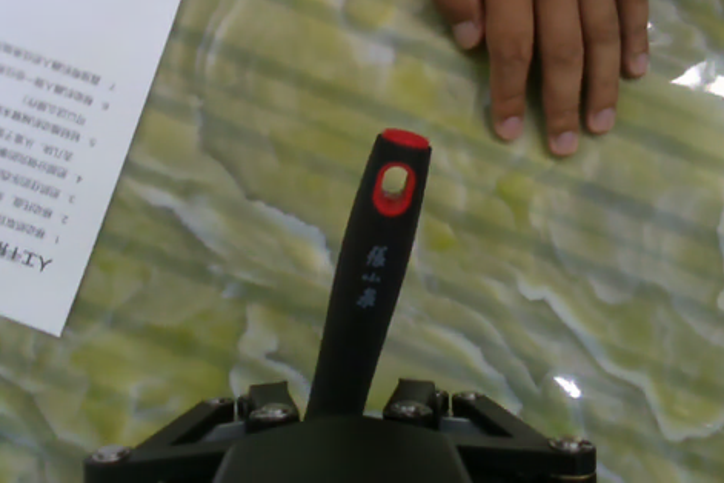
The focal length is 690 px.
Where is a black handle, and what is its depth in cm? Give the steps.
Location: (378, 236)
Edge pixels: (335, 269), (399, 285)
Apparent size = √((399 − 335)² + (285 − 269)²) = 66 px
Real size ≈ 2.4 cm
Depth = focal length × real size / apparent size = 690 × 2.4 / 66 = 25.1 cm
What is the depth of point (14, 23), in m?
0.387
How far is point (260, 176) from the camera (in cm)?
38.7
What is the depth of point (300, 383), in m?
0.386
